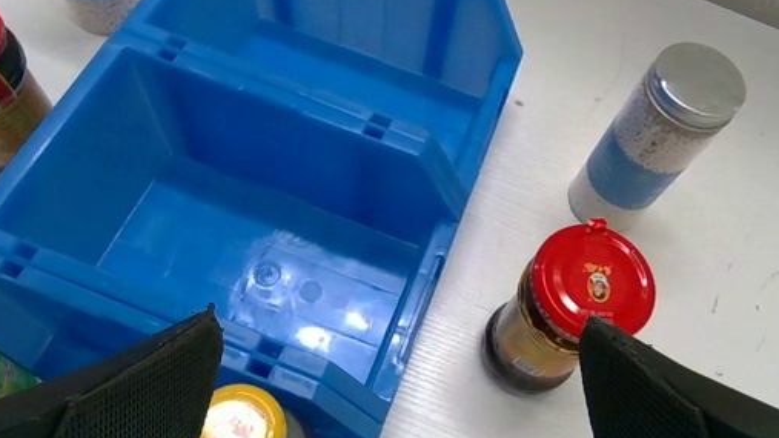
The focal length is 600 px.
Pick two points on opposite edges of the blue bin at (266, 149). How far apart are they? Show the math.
Real size ≈ 24.3 cm
Edge pixels: (0, 177), (415, 334)
Apparent size = √((415 - 0)² + (334 - 177)²) = 444 px
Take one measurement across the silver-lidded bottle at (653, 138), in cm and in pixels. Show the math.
Real size ≈ 5.4 cm
Edge pixels: (619, 113), (687, 163)
Apparent size = √((687 - 619)² + (163 - 113)²) = 84 px
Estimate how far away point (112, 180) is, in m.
0.396
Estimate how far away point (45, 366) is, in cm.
38.1
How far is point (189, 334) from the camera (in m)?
0.132
